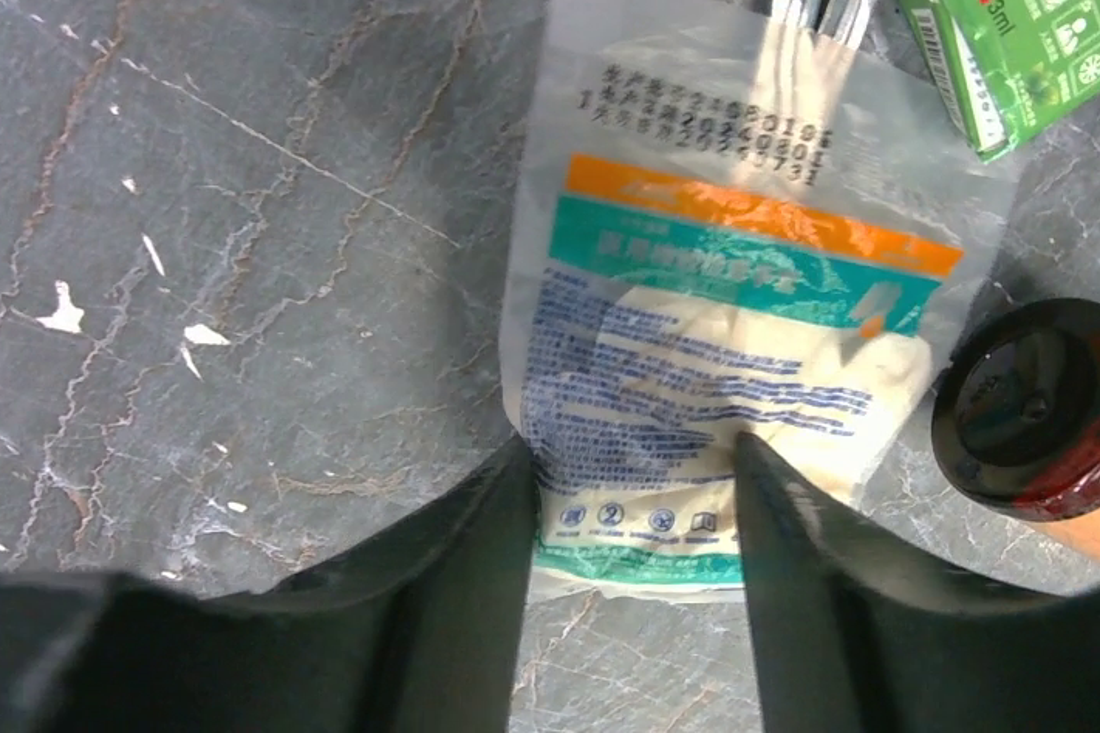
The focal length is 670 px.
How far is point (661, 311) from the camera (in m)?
0.13
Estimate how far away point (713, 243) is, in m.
0.12
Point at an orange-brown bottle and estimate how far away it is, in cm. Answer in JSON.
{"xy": [1089, 439], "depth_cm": 11.5}
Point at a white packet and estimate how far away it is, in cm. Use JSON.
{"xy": [761, 206], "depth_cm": 12.4}
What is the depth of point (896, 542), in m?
0.09
